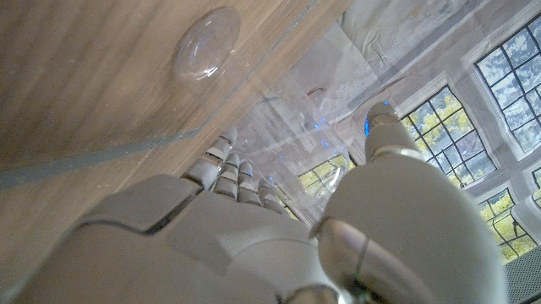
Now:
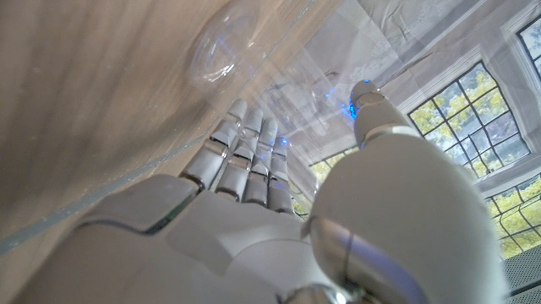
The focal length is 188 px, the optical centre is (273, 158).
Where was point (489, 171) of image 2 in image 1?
[462, 184]
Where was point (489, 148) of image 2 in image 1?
[461, 163]
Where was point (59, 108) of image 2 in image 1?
[93, 42]
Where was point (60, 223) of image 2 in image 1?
[58, 178]
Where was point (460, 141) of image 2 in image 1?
[435, 155]
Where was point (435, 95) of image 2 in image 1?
[411, 113]
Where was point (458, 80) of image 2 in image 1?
[429, 100]
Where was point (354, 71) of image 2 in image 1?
[339, 88]
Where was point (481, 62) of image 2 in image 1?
[447, 86]
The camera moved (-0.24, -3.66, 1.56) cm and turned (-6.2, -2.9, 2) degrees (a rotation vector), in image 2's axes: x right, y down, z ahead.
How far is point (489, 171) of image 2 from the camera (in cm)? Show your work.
In image 1: (462, 184)
Lens distortion: small
With the camera's turn undone = (462, 184) rotated by (6.2, 2.9, -2) degrees = (481, 157)
Shift in y = 157 - 171 = -14 px
Pixels from centre = 157 - 158 = -1 px
Depth = (focal length * move down - pixels from centre * move ahead) / shift = (188 * (-3.66) - (-1) * 1.56) / (-14) = (-688.08 - (-1.56)) / (-14) = -686.52 / (-14) = 49.0 cm
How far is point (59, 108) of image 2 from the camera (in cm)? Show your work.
In image 1: (93, 42)
Lens distortion: small, but non-square pixels can throw off triangulation
Depth ≈ 6.3 cm
